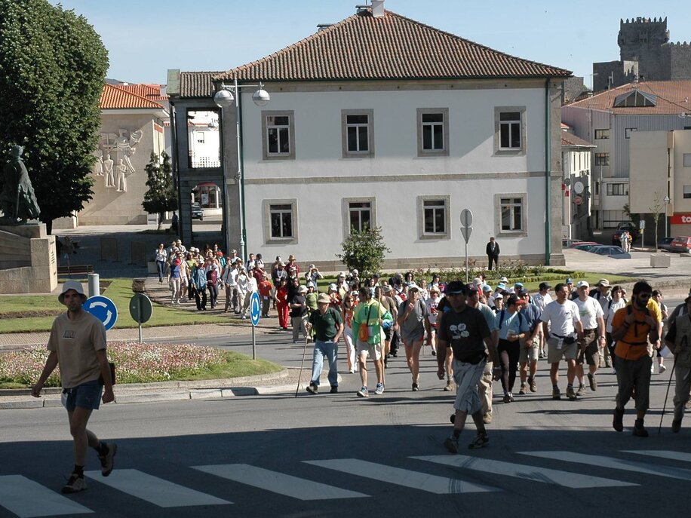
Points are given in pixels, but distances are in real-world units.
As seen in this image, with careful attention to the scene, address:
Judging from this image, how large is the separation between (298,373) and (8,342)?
1019cm

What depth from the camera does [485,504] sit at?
806cm

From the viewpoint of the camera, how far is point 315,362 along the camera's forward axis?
1581cm

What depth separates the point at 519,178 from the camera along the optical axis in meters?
41.9

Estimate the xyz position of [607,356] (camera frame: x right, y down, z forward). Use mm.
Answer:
(4788, 1777, 18411)

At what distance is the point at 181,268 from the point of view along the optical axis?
32211 mm

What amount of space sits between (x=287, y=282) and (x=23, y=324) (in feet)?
24.6

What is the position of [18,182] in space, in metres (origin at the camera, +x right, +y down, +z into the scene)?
(-10.60, -2.50, 32.55)

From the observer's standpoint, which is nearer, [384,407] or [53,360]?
[53,360]

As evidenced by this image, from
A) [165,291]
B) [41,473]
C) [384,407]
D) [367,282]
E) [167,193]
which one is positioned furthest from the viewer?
[167,193]

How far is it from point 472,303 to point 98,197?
6439 centimetres

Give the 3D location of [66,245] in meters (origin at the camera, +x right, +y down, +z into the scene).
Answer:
(-13.53, -0.66, 48.74)

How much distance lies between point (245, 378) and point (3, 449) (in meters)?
6.42

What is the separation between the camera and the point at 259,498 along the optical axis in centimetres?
832

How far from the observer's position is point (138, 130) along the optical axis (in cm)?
7264

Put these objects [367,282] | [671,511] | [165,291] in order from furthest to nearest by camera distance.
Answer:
[165,291] > [367,282] > [671,511]

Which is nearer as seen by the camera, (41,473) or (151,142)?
(41,473)

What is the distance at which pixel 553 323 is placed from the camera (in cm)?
1488

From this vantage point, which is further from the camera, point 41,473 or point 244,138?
point 244,138

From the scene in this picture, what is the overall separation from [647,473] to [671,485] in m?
0.54

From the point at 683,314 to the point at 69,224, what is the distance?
6152 centimetres

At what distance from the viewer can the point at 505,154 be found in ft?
137

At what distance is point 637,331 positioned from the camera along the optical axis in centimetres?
1167
